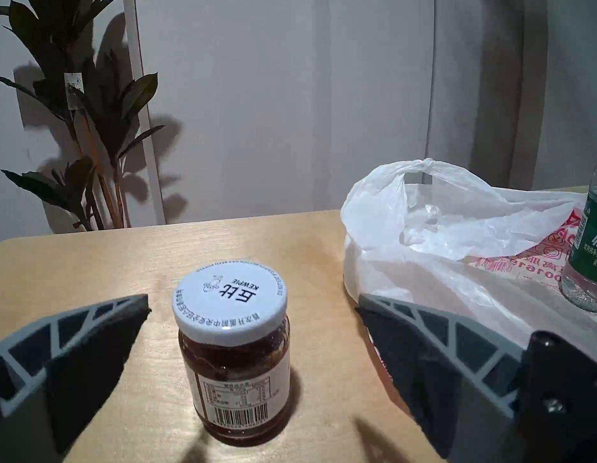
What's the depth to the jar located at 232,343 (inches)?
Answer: 5.1 in
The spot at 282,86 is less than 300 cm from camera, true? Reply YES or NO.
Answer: YES
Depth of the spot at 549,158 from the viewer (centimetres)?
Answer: 173.2 cm
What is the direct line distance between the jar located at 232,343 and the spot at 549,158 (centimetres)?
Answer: 227.0 cm
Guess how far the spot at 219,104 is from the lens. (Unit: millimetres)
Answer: 1372 mm
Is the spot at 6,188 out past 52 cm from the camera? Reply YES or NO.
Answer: YES
